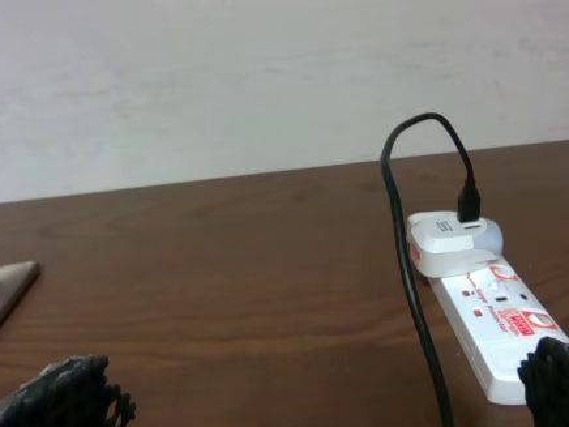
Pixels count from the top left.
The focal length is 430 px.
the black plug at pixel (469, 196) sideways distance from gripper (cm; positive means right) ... 12.7
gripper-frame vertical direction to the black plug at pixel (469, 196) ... down
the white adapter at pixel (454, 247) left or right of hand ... right
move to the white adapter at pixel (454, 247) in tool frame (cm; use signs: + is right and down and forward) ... [11.5, 7.5, 22.3]
